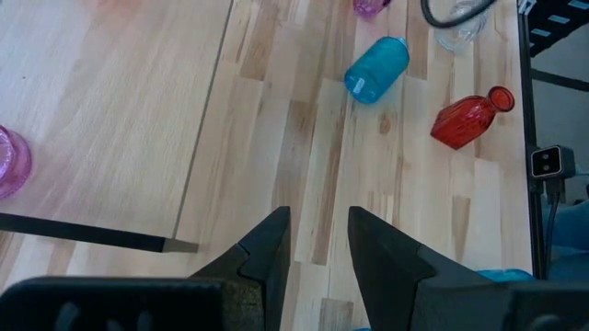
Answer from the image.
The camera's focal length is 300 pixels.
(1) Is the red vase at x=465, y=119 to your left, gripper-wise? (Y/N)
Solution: N.
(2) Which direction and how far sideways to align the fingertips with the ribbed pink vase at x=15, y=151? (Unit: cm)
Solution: Looks like 22.5 cm to the left.
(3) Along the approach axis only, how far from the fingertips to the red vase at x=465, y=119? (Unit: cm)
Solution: 32.7 cm in the pointing direction.
